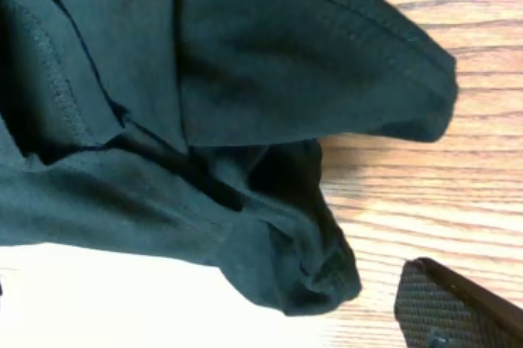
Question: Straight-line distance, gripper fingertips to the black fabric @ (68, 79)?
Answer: The fingertips are 0.11 metres from the black fabric.

